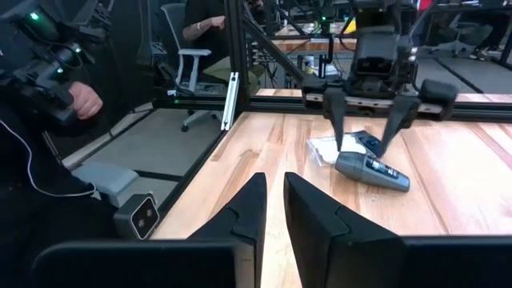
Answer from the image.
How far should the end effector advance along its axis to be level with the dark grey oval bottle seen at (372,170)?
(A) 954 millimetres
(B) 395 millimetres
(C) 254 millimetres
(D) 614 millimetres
(C) 254 millimetres
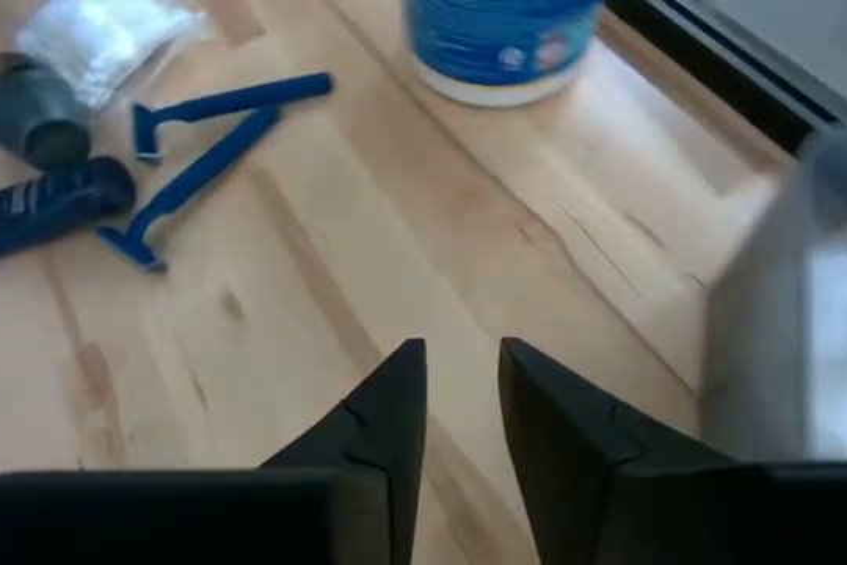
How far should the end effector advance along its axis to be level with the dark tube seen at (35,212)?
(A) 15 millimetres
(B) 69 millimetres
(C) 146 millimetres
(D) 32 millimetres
(C) 146 millimetres
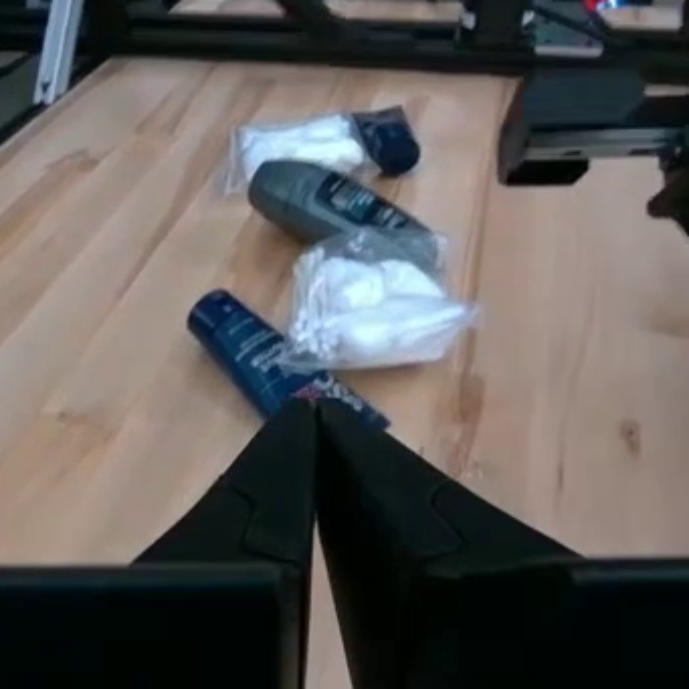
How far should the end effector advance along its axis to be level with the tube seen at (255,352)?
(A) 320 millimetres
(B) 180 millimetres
(B) 180 millimetres
